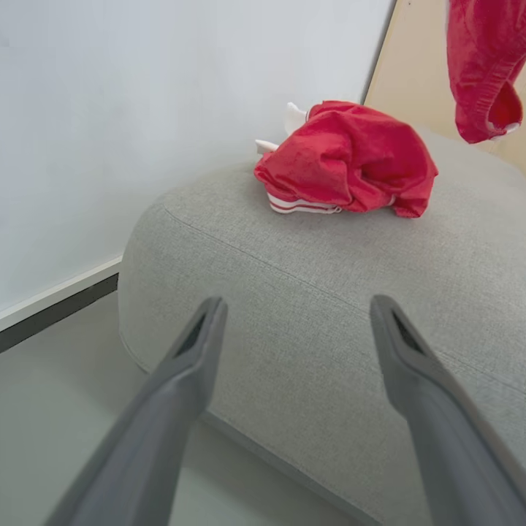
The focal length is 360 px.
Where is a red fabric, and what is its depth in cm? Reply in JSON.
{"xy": [353, 161], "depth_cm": 37.2}
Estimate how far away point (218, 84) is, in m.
0.733
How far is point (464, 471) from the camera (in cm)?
5.7
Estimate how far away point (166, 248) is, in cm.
38.5
